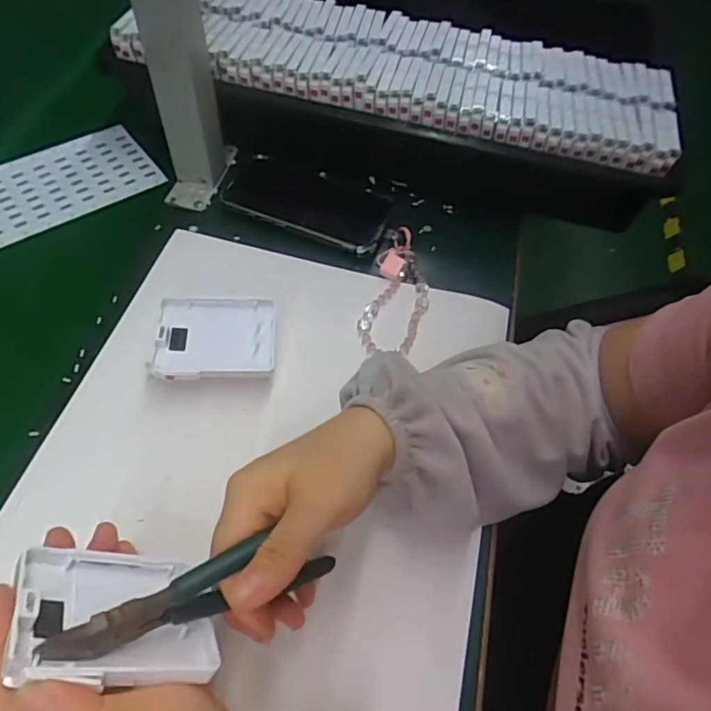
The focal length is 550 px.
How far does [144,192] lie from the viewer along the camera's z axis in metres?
0.544

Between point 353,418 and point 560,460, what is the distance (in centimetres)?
14.7

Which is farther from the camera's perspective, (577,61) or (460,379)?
(577,61)

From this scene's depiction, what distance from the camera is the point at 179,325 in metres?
0.419

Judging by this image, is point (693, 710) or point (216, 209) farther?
point (216, 209)

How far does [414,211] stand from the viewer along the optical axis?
538 millimetres

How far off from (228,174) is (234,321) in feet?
0.680

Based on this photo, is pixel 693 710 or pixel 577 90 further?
pixel 577 90

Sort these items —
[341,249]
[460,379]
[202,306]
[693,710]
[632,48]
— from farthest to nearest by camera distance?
[632,48] → [341,249] → [202,306] → [460,379] → [693,710]

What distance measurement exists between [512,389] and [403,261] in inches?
7.31

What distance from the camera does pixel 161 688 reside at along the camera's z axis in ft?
0.782

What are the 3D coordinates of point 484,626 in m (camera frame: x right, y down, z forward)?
(0.082, 0.172, 0.351)

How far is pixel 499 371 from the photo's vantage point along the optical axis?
0.357 meters

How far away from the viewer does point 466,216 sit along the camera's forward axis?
537mm

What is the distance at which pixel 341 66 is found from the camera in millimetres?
498

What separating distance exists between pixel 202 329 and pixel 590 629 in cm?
31.6

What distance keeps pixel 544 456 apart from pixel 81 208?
1.553ft

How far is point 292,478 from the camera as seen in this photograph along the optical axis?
26.9 cm

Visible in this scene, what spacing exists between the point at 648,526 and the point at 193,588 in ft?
0.721

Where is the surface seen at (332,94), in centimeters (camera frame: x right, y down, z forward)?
(-2.1, -23.4, 49.5)

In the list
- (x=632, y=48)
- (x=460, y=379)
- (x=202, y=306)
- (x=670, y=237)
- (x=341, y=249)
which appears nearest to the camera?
(x=460, y=379)

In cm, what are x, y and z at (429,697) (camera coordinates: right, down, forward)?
(4.4, 20.5, 33.1)

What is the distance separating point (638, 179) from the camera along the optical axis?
0.488 meters
